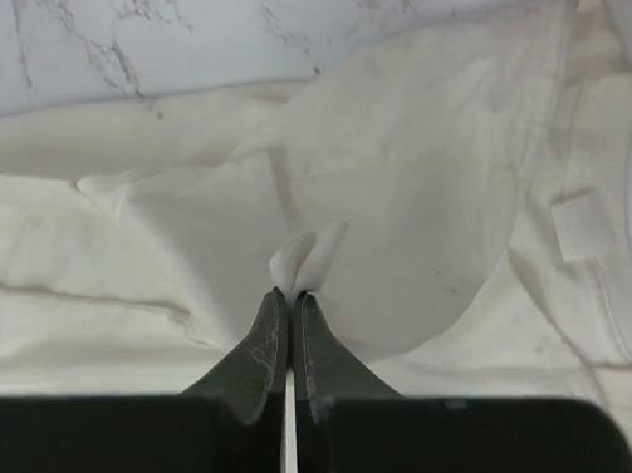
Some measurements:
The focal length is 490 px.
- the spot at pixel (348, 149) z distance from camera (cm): 28.1
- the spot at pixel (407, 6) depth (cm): 26.6
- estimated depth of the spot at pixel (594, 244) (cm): 25.8
